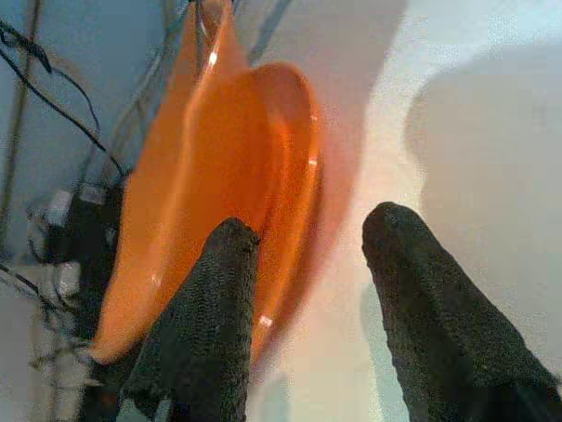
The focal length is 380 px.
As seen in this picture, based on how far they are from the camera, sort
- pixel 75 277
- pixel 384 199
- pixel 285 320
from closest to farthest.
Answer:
1. pixel 384 199
2. pixel 285 320
3. pixel 75 277

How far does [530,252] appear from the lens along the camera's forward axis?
8.8cm

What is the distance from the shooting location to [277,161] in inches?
8.01

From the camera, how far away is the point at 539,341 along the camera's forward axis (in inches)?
3.17

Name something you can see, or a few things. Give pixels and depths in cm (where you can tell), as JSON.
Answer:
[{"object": "white countertop", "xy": [447, 105], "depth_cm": 12.4}, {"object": "orange plate", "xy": [294, 189]}]

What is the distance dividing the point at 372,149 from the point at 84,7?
0.430 m

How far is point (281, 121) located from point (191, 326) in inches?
6.56

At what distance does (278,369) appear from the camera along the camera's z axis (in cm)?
16.2

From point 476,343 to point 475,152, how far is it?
7.0 centimetres

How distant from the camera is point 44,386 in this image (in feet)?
1.689

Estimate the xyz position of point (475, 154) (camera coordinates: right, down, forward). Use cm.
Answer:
(5.8, -1.7, 11.1)

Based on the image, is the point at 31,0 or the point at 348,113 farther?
the point at 31,0

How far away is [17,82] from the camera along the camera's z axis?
44.2cm

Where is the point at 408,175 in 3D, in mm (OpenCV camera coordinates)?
(45, -12, 131)

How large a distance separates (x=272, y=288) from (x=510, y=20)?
0.123 metres

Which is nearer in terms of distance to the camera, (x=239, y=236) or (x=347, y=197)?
(x=239, y=236)

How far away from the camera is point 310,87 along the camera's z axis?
0.640 ft

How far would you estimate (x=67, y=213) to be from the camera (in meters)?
0.494
